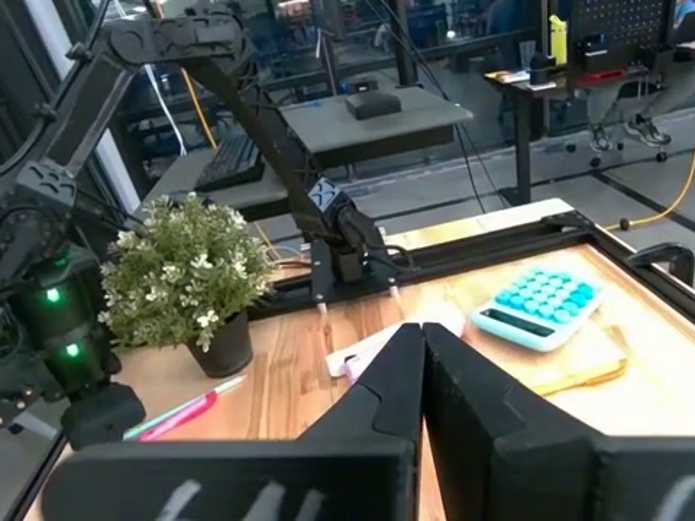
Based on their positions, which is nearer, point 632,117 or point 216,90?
point 216,90

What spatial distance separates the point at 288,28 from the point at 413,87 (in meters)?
2.39

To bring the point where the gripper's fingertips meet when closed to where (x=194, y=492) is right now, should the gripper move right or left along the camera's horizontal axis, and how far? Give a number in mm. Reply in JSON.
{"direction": "left", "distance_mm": 30}

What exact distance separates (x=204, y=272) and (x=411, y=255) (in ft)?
1.14

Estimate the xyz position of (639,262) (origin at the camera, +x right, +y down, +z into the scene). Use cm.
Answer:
(38.0, 0.3, 57.9)

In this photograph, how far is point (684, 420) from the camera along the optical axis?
0.39m

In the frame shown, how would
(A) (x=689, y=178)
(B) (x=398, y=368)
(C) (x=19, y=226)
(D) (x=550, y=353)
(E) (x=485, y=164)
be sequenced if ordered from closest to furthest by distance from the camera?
(B) (x=398, y=368) → (C) (x=19, y=226) → (D) (x=550, y=353) → (A) (x=689, y=178) → (E) (x=485, y=164)

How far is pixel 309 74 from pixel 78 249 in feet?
10.84

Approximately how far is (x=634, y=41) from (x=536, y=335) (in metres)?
2.12

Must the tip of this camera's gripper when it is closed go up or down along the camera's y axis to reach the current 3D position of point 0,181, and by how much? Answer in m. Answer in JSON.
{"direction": "up", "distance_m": 0.082}

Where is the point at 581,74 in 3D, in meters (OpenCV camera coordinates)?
(1.076, -0.856, 2.060)

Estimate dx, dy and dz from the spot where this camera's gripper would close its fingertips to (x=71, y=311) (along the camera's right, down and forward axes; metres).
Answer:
(-0.256, 0.026, 0.311)

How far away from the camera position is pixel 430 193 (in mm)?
3224

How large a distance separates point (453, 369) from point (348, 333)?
545 millimetres

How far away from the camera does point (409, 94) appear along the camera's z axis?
4.160 feet

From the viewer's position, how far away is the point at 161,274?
0.50 metres

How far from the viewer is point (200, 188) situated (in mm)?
1085

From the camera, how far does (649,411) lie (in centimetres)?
40.7

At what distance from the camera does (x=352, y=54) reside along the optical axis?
332.8cm

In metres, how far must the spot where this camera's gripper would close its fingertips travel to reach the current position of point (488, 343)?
0.46

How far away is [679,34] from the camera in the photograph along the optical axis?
6.923ft

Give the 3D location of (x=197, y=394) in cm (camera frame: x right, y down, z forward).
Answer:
(-17.8, 16.1, 57.3)

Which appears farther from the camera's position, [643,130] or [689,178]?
[643,130]

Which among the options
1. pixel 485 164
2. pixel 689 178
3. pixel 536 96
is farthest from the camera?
pixel 485 164

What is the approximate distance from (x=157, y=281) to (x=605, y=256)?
58.3cm

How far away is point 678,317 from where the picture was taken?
503 mm
